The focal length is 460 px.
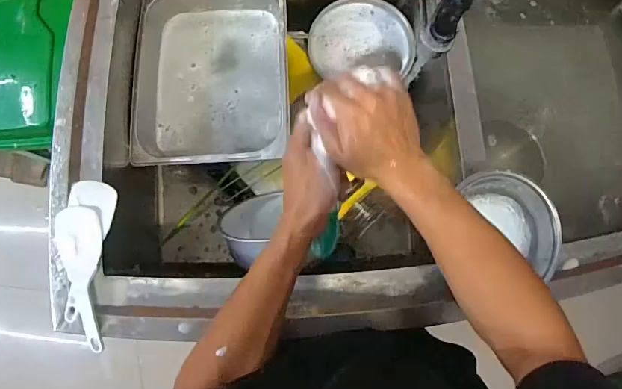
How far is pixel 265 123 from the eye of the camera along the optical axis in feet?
2.648

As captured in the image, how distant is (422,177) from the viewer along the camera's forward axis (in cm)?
43.1

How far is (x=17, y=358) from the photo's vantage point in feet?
4.161

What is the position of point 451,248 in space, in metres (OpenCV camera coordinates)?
(0.132, 0.053, 0.419)

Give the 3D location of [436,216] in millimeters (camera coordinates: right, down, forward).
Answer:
(117, 23, 422)

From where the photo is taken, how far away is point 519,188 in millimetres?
576

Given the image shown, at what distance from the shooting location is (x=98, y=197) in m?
0.571

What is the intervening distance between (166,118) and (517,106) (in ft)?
2.264

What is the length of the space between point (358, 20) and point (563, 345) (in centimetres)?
67.8

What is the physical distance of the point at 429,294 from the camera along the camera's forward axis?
23.91 inches

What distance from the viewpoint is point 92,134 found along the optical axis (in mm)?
600

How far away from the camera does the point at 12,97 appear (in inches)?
27.22

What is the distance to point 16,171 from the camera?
4.668 feet

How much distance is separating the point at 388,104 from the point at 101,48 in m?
0.453

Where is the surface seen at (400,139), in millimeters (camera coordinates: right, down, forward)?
(86, -52, 435)

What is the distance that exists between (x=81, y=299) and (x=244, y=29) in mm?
556
